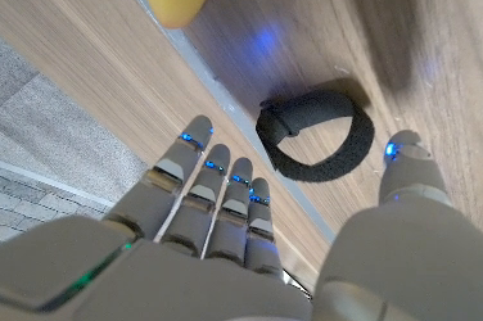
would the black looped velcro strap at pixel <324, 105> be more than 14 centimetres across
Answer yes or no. no
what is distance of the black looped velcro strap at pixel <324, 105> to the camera 0.174 metres
